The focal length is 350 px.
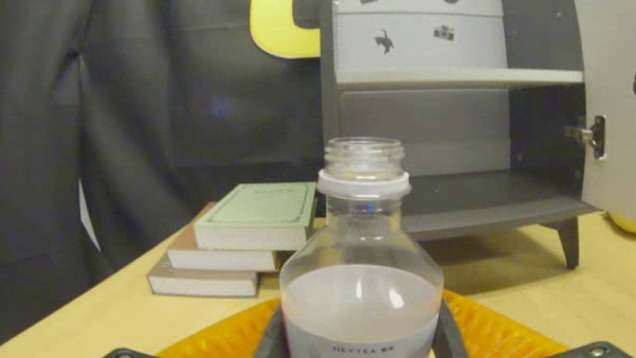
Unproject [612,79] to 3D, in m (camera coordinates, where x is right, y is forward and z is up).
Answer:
(0.371, 0.289, 0.127)

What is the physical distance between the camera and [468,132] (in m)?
0.632

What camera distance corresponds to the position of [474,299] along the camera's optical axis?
423 mm

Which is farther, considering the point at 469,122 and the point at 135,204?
the point at 135,204

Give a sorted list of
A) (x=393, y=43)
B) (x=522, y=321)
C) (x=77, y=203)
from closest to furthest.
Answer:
(x=522, y=321) < (x=393, y=43) < (x=77, y=203)

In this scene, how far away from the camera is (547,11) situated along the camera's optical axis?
0.399 meters

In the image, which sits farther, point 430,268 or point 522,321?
point 522,321

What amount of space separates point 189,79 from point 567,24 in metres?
0.846

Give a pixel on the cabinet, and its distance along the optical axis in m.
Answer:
(442, 49), 0.607 m

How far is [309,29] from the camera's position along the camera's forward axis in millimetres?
769

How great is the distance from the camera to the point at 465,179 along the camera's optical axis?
1.908 ft

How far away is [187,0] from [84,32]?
1.148 feet

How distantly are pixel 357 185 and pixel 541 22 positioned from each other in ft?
1.887

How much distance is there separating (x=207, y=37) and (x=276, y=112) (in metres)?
0.299

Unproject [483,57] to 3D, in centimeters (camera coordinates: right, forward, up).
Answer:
(34.4, 60.2, 28.2)

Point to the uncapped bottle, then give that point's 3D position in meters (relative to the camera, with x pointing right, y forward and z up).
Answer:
(361,335), at (0.012, 0.101, -0.060)

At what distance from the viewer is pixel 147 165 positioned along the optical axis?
83.6cm

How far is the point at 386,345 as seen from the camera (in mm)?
101

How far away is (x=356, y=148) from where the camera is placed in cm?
11.3
